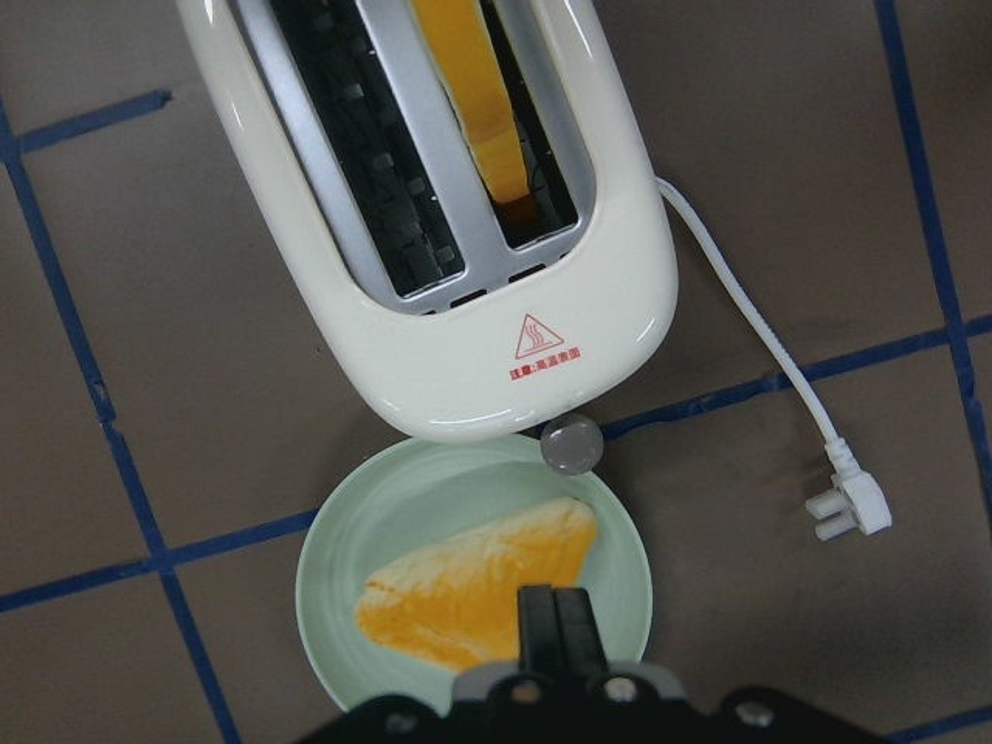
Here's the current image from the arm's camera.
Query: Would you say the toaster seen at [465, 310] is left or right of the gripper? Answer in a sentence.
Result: Aligning the TCP with the toaster seen at [465, 310] requires a shift to the left.
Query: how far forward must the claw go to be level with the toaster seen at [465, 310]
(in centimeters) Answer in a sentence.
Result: The forward distance from the fingertips along the gripper's axis to the toaster seen at [465, 310] is 9.3 centimeters.
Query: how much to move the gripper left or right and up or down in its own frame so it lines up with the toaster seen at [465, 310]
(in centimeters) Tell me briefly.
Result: Move 2.3 centimeters to the left and 6.9 centimeters up.
